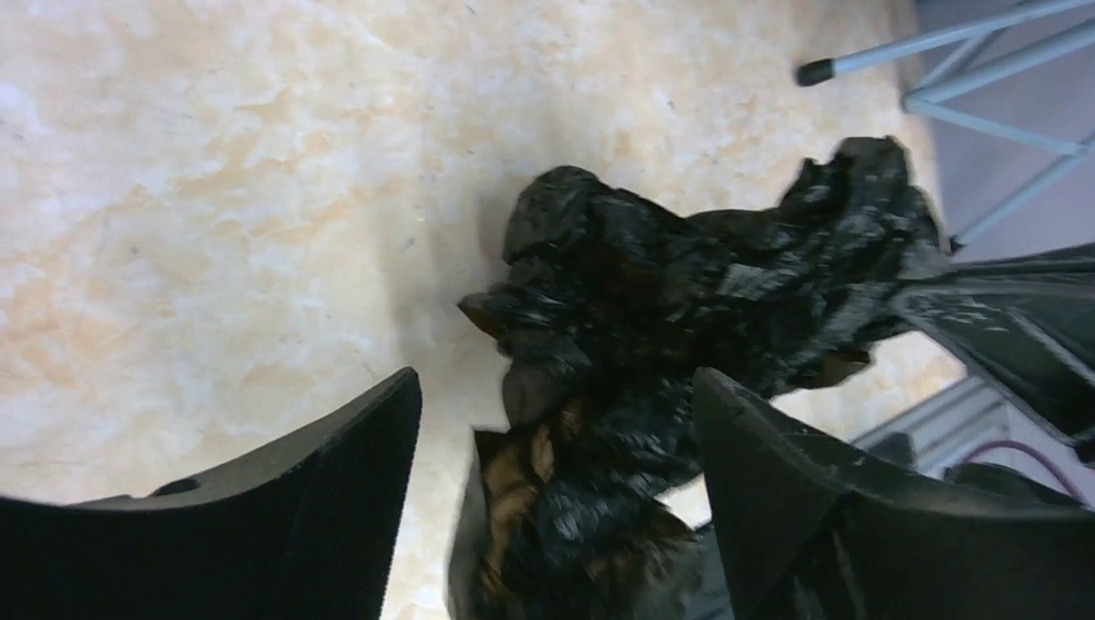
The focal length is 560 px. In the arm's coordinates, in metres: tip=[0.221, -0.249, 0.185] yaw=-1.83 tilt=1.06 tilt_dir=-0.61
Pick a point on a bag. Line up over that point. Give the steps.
Bag: at (697, 284)
Going straight down, the gripper lands at: (386, 370)
Gap right in the picture ≈ 0.080 m
Gap up in the picture ≈ 0.035 m
Picture right, in the arm's axes = (cos(yaw), sin(yaw)) = (cos(-1.83), sin(-1.83)) = (-0.256, -0.967)
Picture up, in the arm's axes = (-sin(yaw), cos(yaw)) = (0.967, -0.256)
Move = gap right × picture right + gap up × picture up = 0.080 × (-0.256, -0.967) + 0.035 × (0.967, -0.256) = (0.013, -0.086) m
New position = tip + move = (0.221, -0.249) + (0.013, -0.086) = (0.234, -0.335) m
Distance to move = √(0.013² + (-0.086)²) = 0.087 m
Lined up before the move (within 0.02 m)? 0.087 ≥ 0.02, so no
